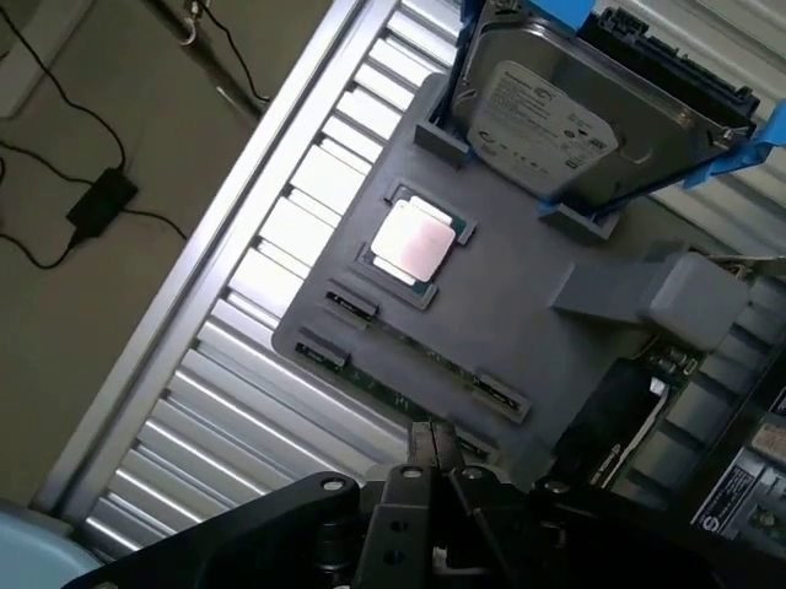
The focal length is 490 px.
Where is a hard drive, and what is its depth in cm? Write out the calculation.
Pixel: (591, 115)
Edge pixels: (472, 37), (688, 171)
Apparent size = sqrt((688 - 472)^2 + (171 - 37)^2) = 254 px
Real size ≈ 10.0 cm
Distance = focal length * real size / apparent size = 490 * 10.0 / 254 = 19.3 cm
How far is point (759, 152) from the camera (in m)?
0.157
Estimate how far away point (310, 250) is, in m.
0.319
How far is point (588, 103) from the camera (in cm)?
18.2
